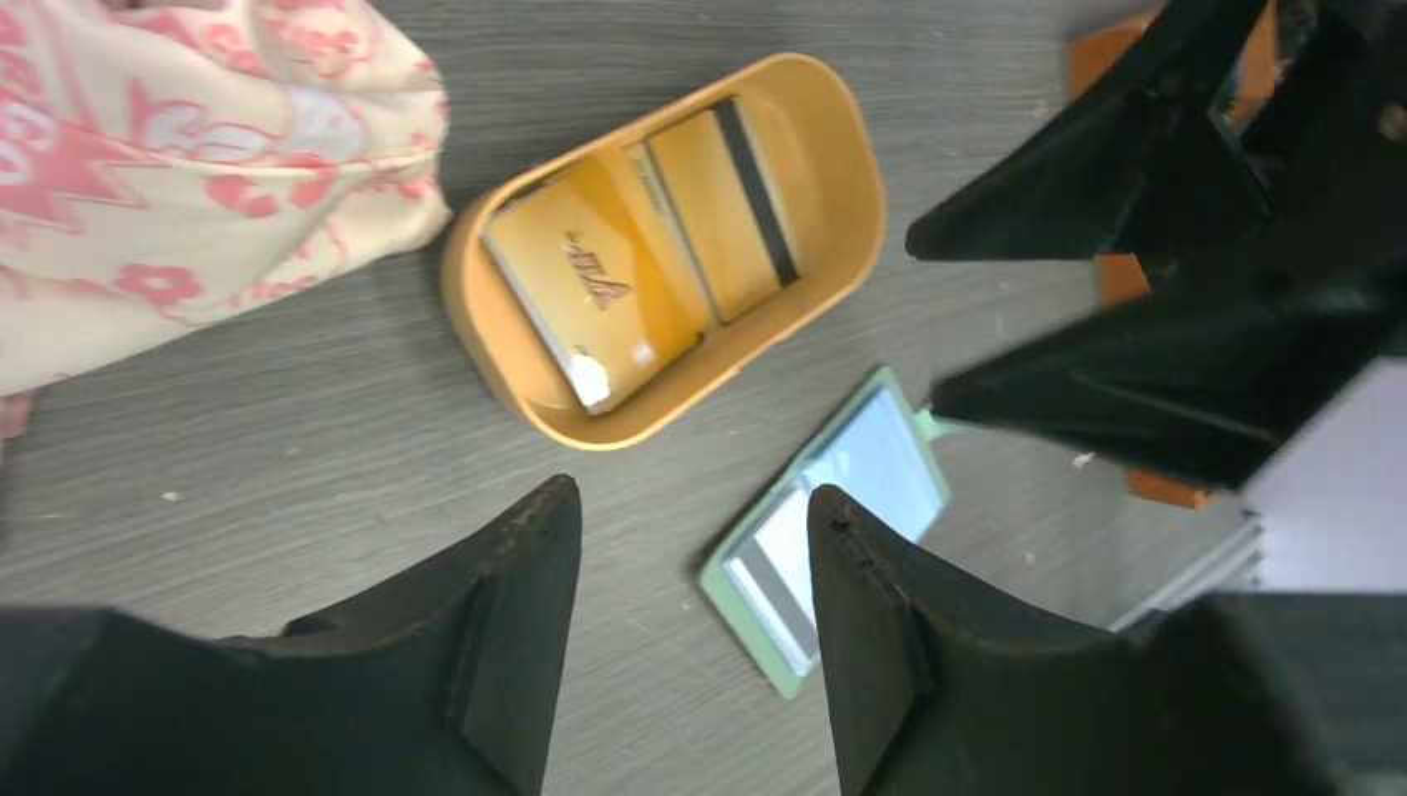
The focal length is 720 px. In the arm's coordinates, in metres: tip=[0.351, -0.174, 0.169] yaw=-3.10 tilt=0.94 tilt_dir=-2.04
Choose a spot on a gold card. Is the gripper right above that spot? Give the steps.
Gold card: at (583, 249)
Going straight down, the gripper lands at: (477, 420)
Error right in the image ≈ 0.037 m
Error up in the image ≈ 0.066 m
Image right, in the arm's axes = (cos(yaw), sin(yaw)) = (cos(-3.10), sin(-3.10)) = (-0.999, -0.042)
Image up, in the arm's axes = (-sin(yaw), cos(yaw)) = (0.042, -0.999)
Move = error right × image right + error up × image up = 0.037 × (-0.999, -0.042) + 0.066 × (0.042, -0.999) = (-0.034, -0.067) m
Target = tip + move = (0.351, -0.174) + (-0.034, -0.067) = (0.317, -0.241) m
Length of the move = √((-0.034)² + (-0.067)²) = 0.075 m
Lined up (within 0.02 m)? 0.075 ≥ 0.02, so no
